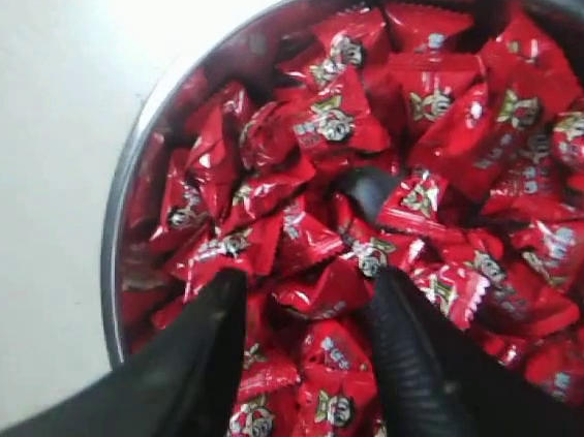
| the cartoon-face candy seen at <336, 410> horizontal offset from tool tip | 9 millimeters to the right |
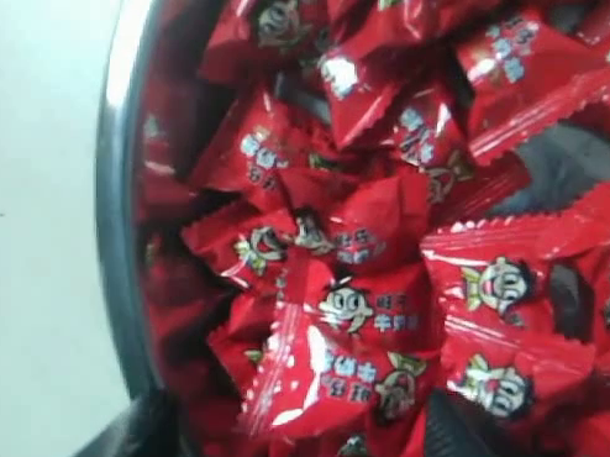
| the cartoon-face candy seen at <345, 305> horizontal offset from tool tip | 10 millimeters to the right |
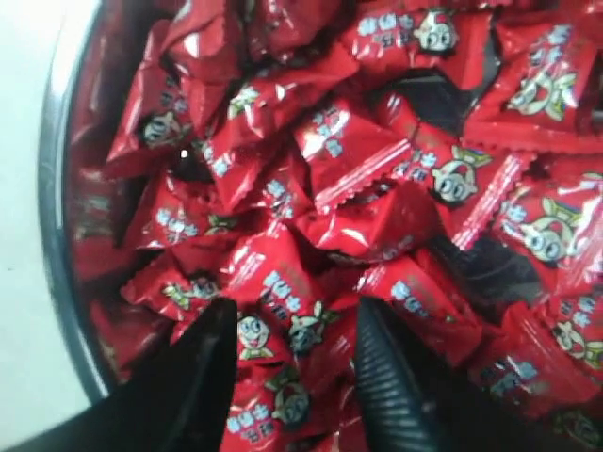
| the red candy seen at <520, 364> horizontal offset from tool tip | 59 millimeters to the right |
